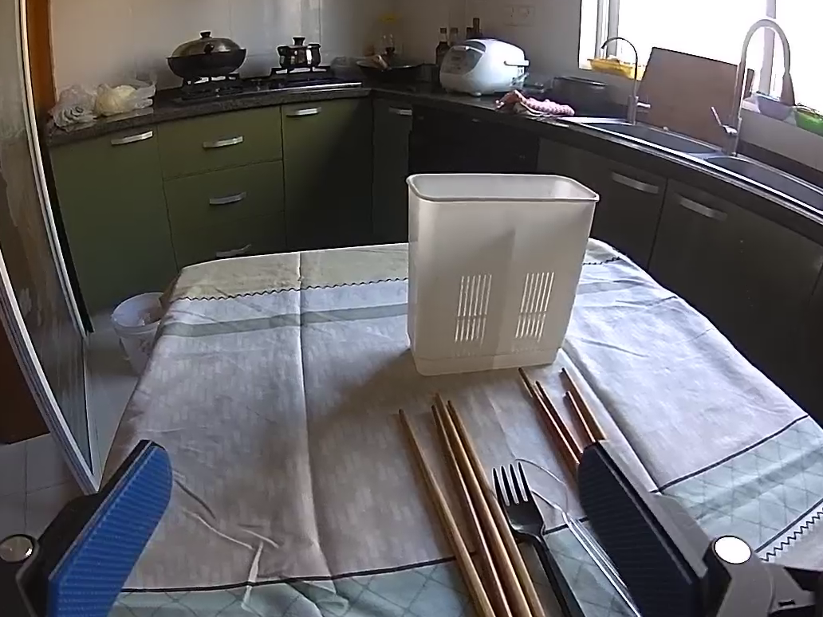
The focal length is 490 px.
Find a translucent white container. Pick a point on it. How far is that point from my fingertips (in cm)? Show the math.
Where the fingertips would meet: pixel (371, 439), depth: about 13.1 cm
Translucent white container: pixel (494, 243), depth: about 34.5 cm
Forward = object depth - fingertip depth = 34.5 - 13.1 = 21.4 cm
Right of the fingertips: about 8.8 cm
Down from the fingertips: about -8.4 cm
Distance = sqrt(forward^2 + right^2 + down^2) = sqrt(21.4^2 + 8.8^2 + (-8.4)^2) = 24.6 cm
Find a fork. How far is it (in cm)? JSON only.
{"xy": [525, 516], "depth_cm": 27.9}
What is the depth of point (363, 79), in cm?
196.5
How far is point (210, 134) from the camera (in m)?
1.608
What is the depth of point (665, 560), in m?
0.067
